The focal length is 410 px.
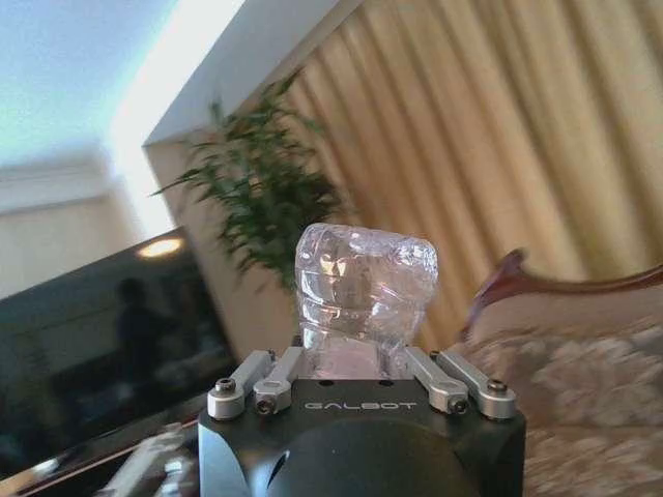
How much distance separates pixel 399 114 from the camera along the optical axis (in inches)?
86.82

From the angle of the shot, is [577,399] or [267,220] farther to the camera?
[267,220]

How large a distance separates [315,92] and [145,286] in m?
1.550

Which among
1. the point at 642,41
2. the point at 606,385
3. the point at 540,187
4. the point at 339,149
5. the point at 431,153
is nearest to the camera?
the point at 606,385

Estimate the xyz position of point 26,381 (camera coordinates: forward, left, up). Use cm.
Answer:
(198.4, 149.4, -64.8)

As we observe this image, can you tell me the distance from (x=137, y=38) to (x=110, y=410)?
187.7 centimetres

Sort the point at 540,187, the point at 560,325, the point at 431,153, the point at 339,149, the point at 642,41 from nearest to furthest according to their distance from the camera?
the point at 560,325, the point at 642,41, the point at 540,187, the point at 431,153, the point at 339,149

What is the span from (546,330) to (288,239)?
1.172 metres

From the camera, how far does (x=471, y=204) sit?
2081 mm

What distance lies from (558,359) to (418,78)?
153.0cm

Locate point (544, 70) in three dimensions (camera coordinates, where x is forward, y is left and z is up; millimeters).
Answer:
(1730, -931, 776)

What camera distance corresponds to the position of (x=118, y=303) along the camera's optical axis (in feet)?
7.442

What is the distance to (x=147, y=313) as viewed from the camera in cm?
227.0

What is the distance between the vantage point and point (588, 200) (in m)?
1.743

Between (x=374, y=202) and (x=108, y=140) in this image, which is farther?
(x=108, y=140)

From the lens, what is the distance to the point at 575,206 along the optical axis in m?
1.783

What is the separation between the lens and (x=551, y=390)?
1.184 metres

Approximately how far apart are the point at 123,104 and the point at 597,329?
271.4 centimetres

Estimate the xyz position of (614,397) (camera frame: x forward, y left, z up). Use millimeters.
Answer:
(1087, -776, -396)

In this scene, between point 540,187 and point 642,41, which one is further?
point 540,187

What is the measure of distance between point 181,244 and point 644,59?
2.278 m

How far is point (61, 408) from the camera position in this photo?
2.005 m

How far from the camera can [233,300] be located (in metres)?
2.724
